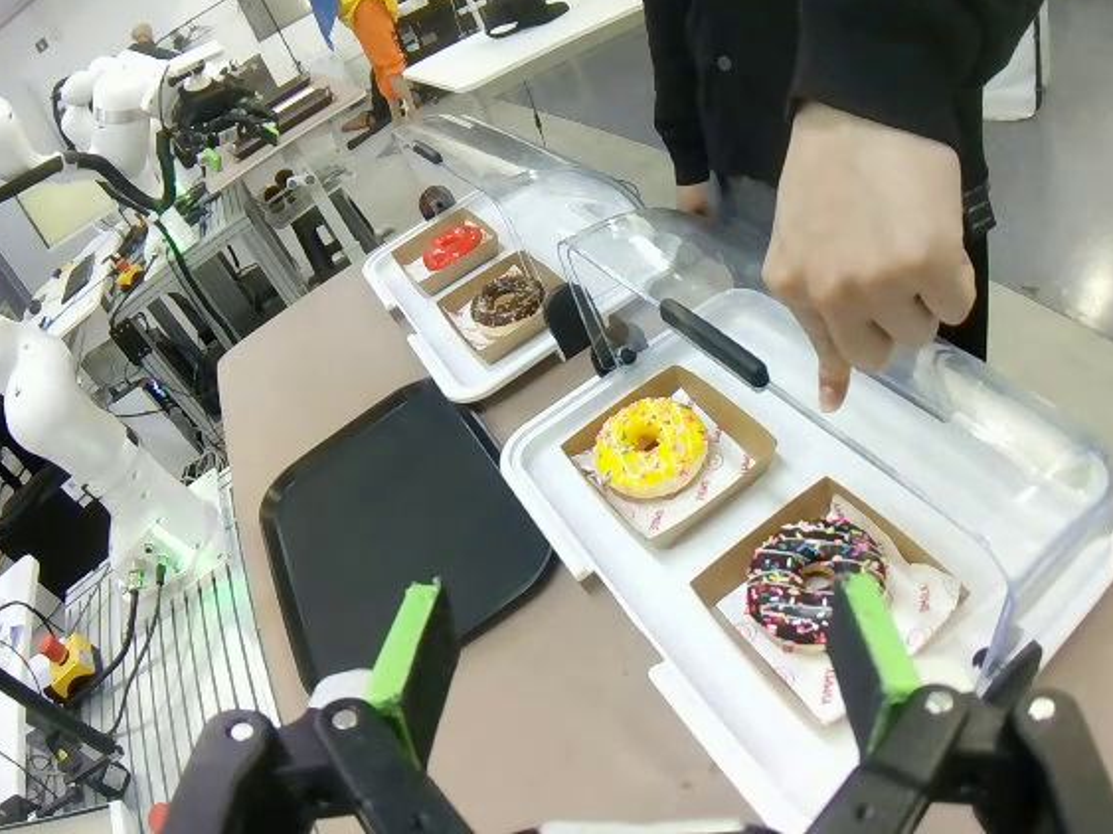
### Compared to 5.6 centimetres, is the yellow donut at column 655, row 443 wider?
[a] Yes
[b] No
a

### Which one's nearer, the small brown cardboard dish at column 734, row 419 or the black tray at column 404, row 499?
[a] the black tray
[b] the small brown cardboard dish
b

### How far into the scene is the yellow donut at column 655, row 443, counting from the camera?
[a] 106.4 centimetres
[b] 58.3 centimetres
b

